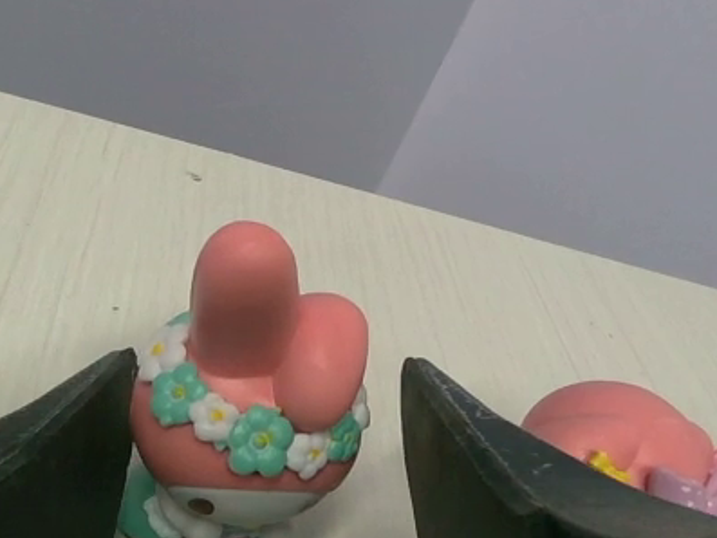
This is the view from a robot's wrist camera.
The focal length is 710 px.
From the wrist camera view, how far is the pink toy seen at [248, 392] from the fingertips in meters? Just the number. 0.033
